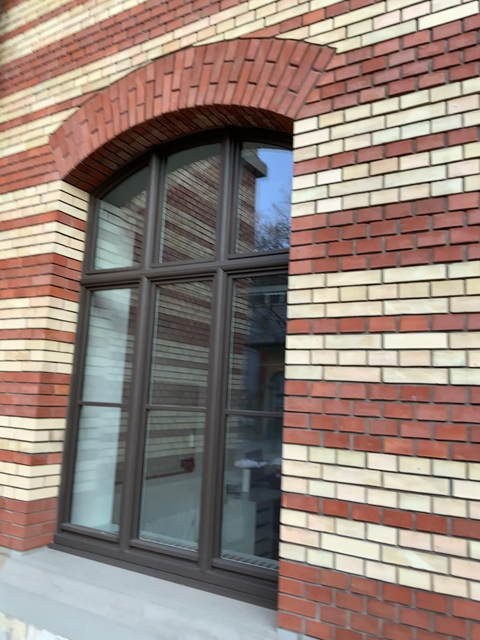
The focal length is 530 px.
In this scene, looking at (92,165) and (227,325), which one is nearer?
(227,325)

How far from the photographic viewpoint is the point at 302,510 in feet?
7.51

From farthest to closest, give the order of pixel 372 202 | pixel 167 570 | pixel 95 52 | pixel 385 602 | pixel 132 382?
pixel 95 52
pixel 132 382
pixel 167 570
pixel 372 202
pixel 385 602

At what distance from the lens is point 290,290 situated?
8.21ft

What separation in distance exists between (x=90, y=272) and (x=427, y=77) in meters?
2.39

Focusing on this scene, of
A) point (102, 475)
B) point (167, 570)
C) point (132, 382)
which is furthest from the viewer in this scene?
point (102, 475)

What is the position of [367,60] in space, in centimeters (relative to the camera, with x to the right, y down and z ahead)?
(60, -118, 247)

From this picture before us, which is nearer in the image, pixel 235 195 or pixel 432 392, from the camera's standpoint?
pixel 432 392

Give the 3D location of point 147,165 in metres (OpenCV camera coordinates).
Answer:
(-0.62, -1.01, 3.62)

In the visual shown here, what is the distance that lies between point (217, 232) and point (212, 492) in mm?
1427

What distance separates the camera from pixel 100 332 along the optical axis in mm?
3902

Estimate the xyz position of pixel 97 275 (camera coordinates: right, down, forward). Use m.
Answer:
(-0.95, -0.26, 3.59)

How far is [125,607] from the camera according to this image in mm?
2604

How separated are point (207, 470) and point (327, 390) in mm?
930

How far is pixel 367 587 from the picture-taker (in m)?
2.11

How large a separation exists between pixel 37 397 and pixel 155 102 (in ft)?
6.37

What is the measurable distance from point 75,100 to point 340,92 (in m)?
1.90

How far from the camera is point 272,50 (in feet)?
9.06

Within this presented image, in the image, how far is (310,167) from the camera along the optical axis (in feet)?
8.34

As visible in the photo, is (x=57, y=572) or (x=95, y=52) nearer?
(x=57, y=572)

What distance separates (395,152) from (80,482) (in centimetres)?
297

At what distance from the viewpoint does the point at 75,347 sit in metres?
3.53

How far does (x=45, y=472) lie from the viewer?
10.9 ft
